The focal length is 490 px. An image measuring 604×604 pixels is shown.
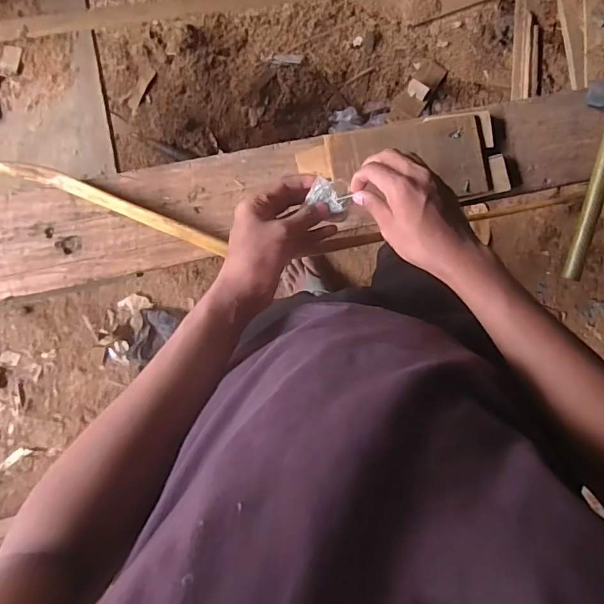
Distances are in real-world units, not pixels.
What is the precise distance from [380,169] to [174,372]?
10.20 inches

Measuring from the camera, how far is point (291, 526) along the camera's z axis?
0.824 feet

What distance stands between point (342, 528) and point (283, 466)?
5.5 cm

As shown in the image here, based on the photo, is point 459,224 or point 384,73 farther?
point 384,73

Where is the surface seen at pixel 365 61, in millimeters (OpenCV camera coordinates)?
(178, -676, 1274)

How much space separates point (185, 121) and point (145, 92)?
0.125 meters

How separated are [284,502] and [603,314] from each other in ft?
4.679

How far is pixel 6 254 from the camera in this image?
74.4 centimetres

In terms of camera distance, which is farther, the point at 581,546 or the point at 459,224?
the point at 459,224

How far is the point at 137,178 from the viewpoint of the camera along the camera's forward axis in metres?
0.717

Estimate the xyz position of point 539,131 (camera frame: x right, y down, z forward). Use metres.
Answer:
(0.348, -0.247, 0.638)

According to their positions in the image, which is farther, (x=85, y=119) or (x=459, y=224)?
(x=85, y=119)

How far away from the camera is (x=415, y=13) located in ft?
4.056

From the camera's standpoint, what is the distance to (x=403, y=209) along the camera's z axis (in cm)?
44.4

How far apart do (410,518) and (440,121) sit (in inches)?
20.85

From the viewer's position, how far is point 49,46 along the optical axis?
94.9cm

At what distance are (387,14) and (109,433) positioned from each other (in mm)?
1294

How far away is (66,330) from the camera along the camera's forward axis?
1475 millimetres

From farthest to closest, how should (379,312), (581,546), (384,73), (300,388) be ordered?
(384,73), (379,312), (300,388), (581,546)

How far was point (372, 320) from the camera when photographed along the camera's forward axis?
1.441 feet

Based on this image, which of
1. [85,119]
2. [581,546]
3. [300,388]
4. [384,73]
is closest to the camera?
[581,546]

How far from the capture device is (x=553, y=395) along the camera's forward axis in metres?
0.393

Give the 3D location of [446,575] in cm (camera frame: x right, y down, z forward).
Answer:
(6.5, 11.5, 22.7)
